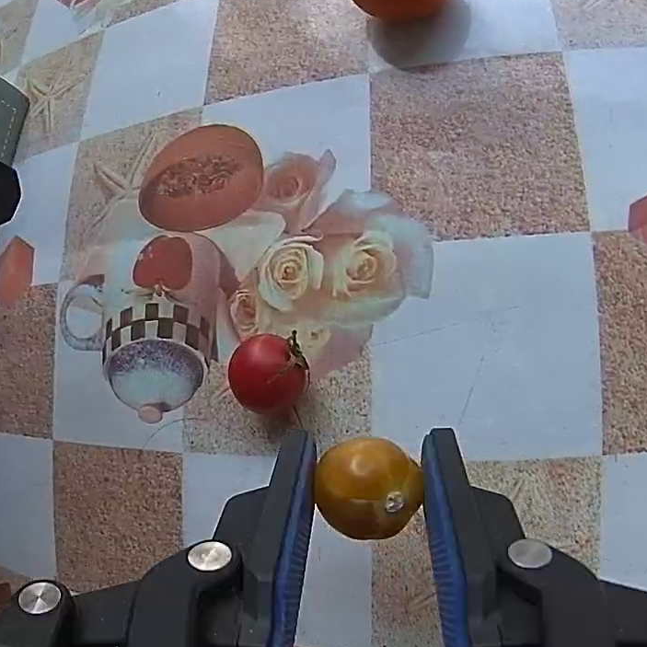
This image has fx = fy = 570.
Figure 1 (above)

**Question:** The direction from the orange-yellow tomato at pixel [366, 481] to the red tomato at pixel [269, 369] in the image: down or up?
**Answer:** Up.

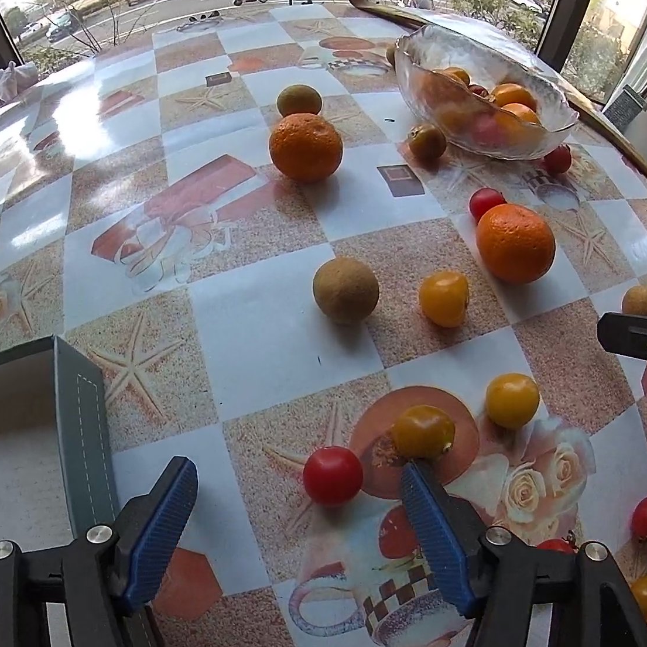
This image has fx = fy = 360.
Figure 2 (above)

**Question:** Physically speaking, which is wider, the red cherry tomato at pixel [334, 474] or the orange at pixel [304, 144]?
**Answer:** The orange.

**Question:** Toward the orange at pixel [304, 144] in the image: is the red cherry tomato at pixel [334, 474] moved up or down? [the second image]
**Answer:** Up.

